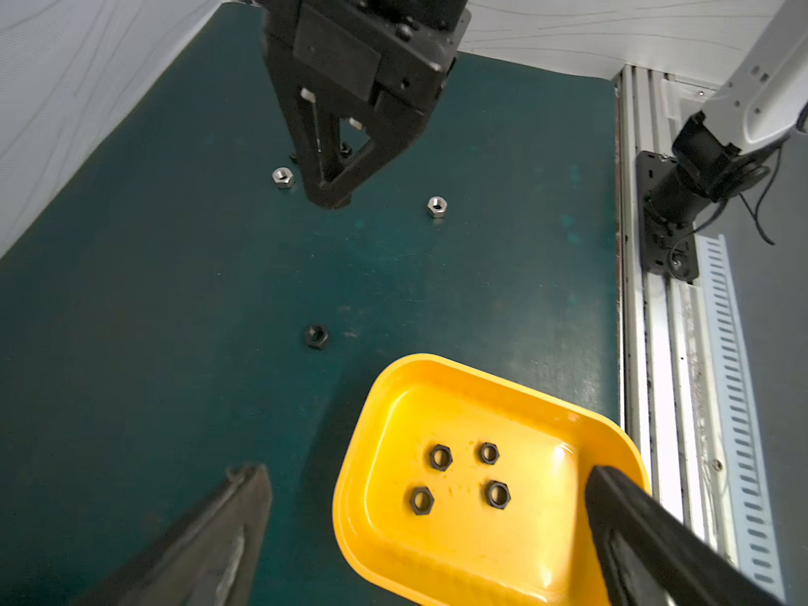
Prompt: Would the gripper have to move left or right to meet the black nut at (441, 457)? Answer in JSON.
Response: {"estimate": "right"}

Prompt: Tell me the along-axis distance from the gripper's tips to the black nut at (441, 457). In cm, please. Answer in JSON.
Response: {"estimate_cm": 16.6}

